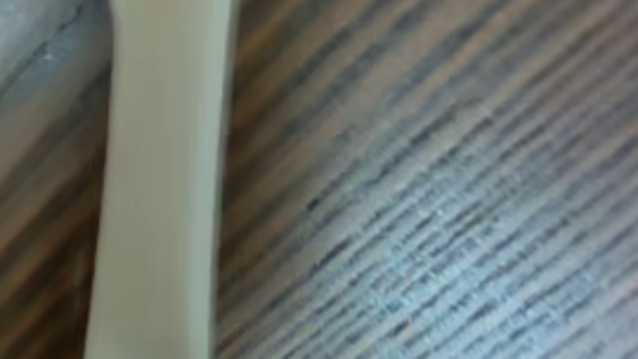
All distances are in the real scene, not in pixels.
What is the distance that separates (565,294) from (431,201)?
0.071 ft

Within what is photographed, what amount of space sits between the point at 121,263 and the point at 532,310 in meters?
0.051

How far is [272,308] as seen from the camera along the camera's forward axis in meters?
0.095

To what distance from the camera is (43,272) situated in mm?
88

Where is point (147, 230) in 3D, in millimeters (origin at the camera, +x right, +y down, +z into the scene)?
(-20, 6, 87)

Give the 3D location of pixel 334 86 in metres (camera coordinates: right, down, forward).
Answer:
(0.001, -0.010, 0.086)

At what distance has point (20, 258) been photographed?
8.6 centimetres

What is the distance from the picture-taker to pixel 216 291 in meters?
0.092

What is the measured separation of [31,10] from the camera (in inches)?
3.03

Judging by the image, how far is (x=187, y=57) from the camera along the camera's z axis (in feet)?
0.266

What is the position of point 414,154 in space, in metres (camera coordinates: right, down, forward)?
(0.010, -0.003, 0.091)

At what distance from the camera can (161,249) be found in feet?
0.289

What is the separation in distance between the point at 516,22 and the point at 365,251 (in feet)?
0.097

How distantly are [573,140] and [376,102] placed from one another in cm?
2.3

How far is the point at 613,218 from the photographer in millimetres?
98

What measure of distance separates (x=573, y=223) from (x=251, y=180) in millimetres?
38

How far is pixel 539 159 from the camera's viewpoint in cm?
9.4

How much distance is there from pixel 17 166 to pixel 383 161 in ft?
0.136
